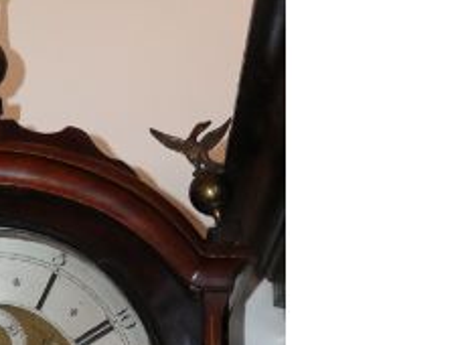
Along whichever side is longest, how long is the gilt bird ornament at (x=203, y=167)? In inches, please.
Approx. 3.9 in
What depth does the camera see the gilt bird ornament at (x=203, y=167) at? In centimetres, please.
Approx. 213.3 cm
